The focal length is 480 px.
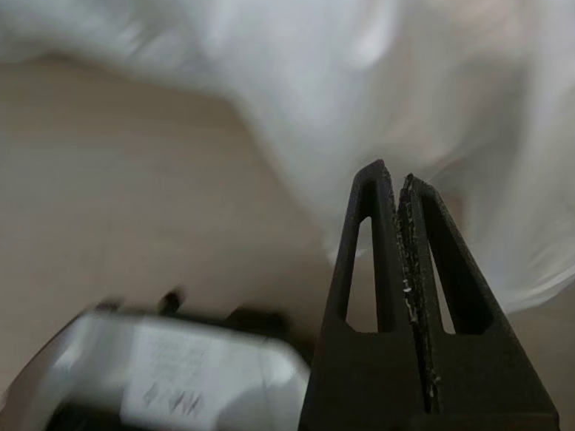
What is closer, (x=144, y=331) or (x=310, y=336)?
(x=144, y=331)

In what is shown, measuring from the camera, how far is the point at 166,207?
2.744ft

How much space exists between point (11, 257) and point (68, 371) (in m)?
0.49

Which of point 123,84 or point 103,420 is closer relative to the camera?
point 103,420

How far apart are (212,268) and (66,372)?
0.29 meters

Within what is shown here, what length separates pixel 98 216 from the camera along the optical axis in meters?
0.89

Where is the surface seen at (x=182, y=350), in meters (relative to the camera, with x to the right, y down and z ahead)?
(-0.101, 0.133, 0.500)

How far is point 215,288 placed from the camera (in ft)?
2.58

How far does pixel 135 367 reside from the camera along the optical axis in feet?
1.70

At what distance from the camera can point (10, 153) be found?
96.9 cm

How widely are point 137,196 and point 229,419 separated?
48.7 centimetres

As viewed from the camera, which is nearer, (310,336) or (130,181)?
(310,336)

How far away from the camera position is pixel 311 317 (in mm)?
728

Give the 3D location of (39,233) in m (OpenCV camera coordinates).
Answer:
(-0.430, 0.032, 0.928)

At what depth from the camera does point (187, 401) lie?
0.49 m

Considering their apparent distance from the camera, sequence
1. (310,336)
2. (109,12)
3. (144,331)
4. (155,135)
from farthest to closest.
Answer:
(155,135) > (310,336) > (144,331) > (109,12)

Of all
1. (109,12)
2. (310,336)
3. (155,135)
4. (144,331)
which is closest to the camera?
(109,12)

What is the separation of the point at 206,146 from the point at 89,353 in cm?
38.7

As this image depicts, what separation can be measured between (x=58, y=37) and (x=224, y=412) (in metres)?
0.40

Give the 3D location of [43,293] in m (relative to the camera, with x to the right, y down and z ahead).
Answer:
(-0.416, 0.135, 0.912)

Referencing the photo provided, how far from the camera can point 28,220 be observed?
3.085ft

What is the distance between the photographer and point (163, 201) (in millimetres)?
839

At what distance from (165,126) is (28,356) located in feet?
1.52
